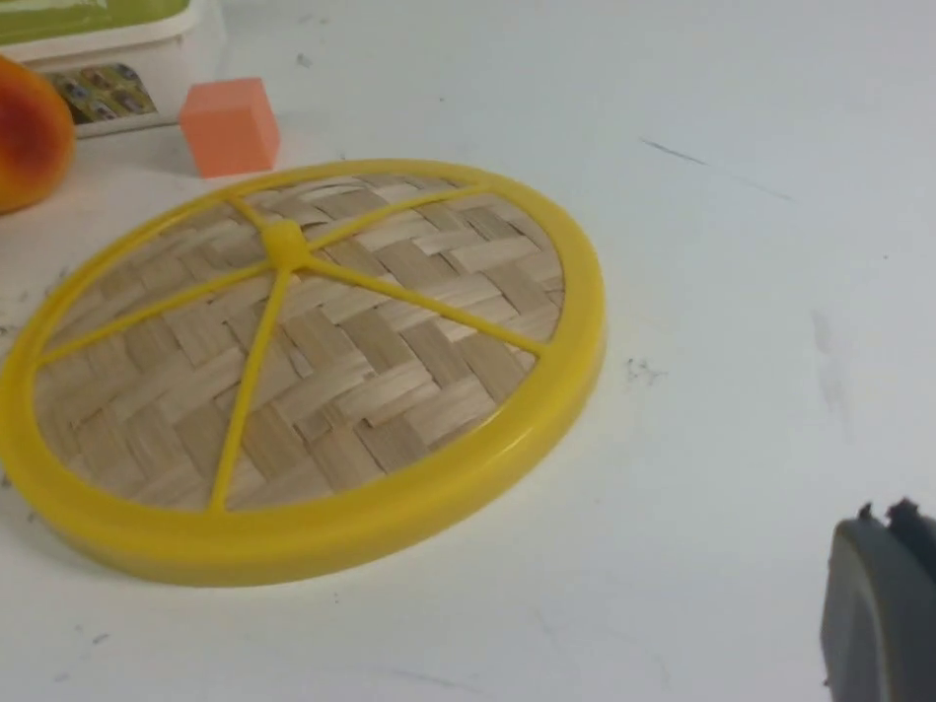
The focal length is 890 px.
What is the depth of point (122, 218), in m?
0.429
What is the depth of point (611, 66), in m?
0.490
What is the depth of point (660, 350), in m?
0.328
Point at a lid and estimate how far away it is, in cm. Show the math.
Pixel: (302, 373)
Endpoints: (5, 463), (600, 282)
Size in the image = sqrt((600 - 5)**2 + (463 - 282)**2) = 622 px
Actual size ~ 21.0 cm
Distance from the camera = focal length * actual size / size in the image = 890 * 21.0 / 622 = 30.0 cm
